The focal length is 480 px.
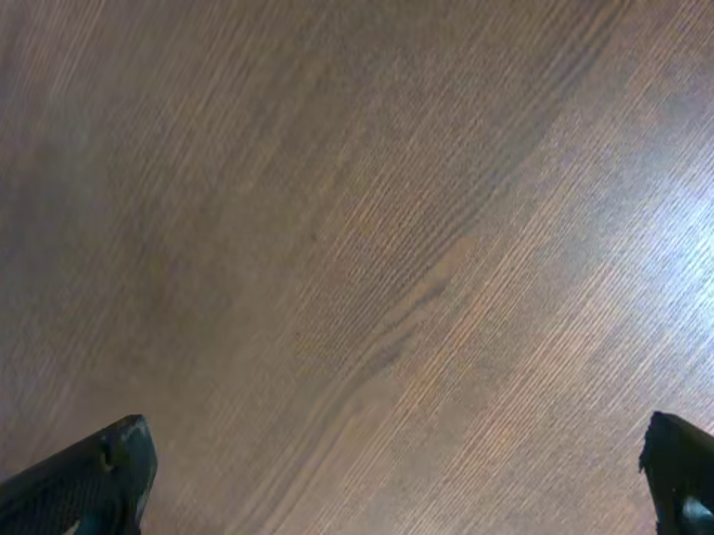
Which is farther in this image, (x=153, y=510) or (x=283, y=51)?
(x=153, y=510)

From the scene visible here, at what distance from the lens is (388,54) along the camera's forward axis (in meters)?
0.28

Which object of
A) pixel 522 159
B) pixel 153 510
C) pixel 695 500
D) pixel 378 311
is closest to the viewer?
pixel 695 500

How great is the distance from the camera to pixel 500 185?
0.919 ft

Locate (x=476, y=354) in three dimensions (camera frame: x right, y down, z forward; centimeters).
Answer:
(7.5, 5.4, 29.5)

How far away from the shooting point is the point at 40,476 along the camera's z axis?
0.07 metres

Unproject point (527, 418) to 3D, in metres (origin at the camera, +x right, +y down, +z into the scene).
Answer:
(0.107, 0.094, 0.294)

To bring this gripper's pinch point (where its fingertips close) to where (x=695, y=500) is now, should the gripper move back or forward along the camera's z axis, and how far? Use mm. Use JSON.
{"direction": "back", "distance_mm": 24}

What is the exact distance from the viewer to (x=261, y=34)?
0.970ft

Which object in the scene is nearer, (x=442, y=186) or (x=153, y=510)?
(x=442, y=186)

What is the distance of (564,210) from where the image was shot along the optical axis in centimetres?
27.5

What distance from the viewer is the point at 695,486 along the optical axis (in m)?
0.07

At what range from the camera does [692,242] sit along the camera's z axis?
264mm

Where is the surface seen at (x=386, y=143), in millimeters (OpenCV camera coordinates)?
(18, -75, 290)

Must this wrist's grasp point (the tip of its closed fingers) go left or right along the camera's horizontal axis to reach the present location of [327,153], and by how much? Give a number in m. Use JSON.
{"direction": "left", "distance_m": 0.023}

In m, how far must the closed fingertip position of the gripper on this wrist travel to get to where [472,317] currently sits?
0.21

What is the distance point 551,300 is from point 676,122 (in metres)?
0.12

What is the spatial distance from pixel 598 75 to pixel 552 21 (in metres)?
0.04

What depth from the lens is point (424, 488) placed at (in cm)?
31.3

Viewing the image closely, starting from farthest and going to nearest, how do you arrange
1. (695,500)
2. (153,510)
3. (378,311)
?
1. (153,510)
2. (378,311)
3. (695,500)

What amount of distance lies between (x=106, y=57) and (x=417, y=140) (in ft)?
0.68

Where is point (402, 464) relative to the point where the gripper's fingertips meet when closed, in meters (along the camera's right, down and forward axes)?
(0.024, 0.094, 0.218)

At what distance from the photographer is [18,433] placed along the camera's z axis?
0.36m

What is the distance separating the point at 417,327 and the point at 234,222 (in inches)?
5.28

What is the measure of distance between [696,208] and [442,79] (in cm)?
16.4

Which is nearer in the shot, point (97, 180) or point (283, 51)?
point (283, 51)

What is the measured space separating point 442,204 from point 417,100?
0.06 meters
